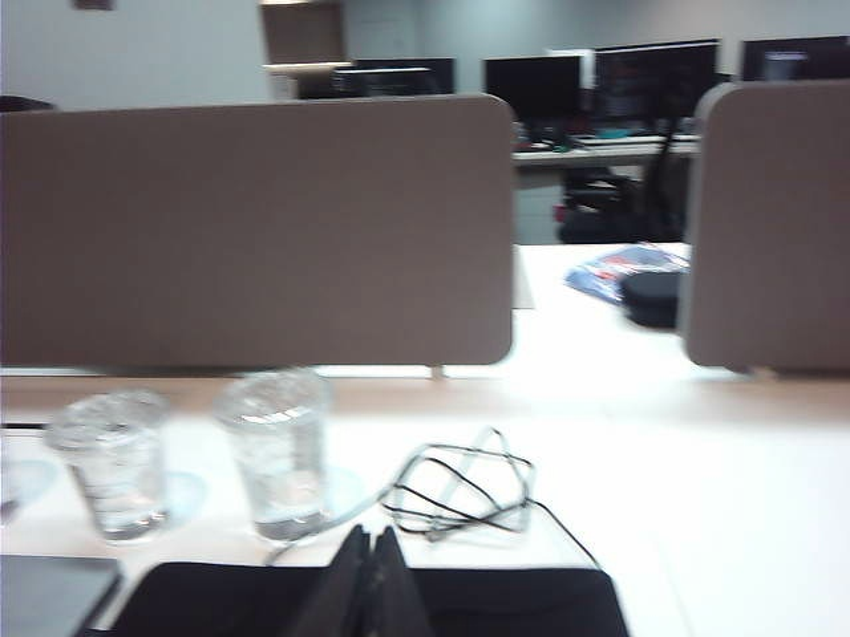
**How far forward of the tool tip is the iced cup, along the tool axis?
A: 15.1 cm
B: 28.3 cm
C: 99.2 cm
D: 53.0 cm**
B

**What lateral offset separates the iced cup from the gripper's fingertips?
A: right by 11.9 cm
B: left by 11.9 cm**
B

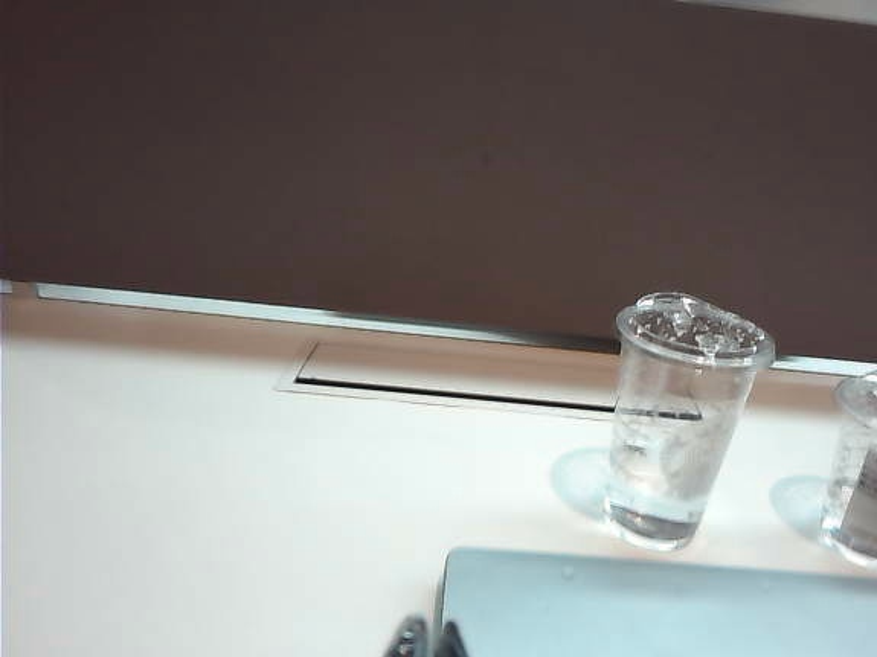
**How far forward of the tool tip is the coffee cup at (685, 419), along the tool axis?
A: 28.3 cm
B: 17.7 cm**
A

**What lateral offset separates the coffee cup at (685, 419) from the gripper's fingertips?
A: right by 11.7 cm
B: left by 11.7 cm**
A

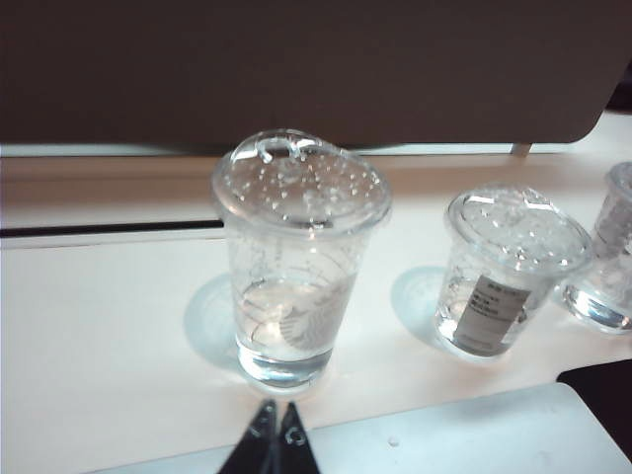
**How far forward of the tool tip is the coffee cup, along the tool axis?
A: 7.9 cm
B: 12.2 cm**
B

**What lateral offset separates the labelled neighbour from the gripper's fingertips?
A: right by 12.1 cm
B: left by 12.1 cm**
A

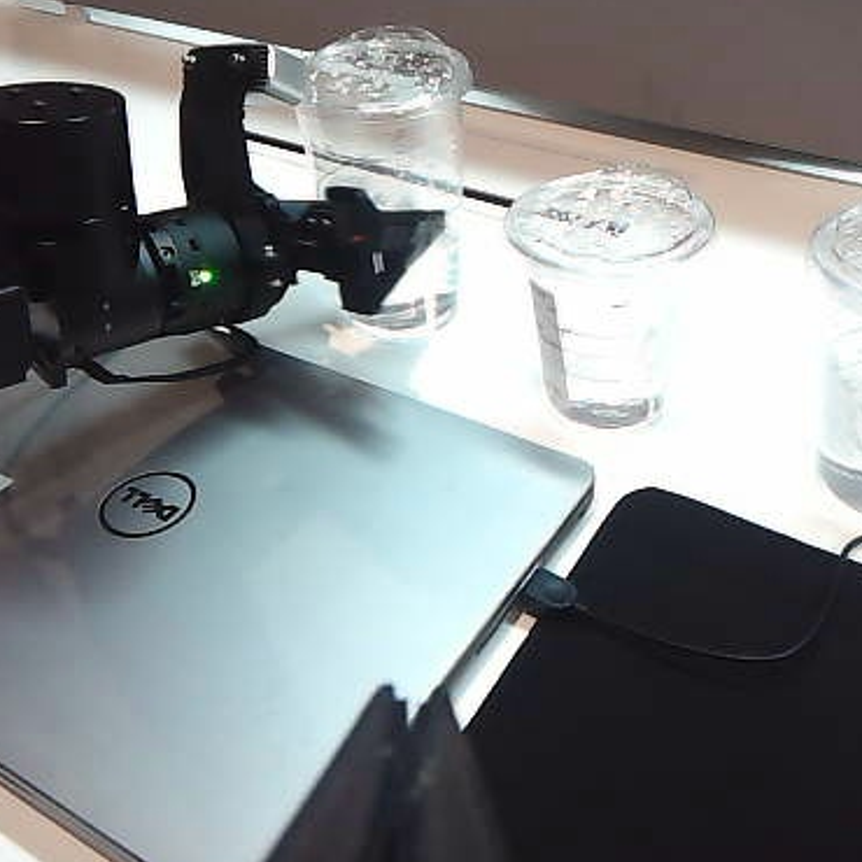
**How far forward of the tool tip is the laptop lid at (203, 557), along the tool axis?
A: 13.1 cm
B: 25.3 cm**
B

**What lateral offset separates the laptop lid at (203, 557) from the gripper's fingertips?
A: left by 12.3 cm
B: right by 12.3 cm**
A

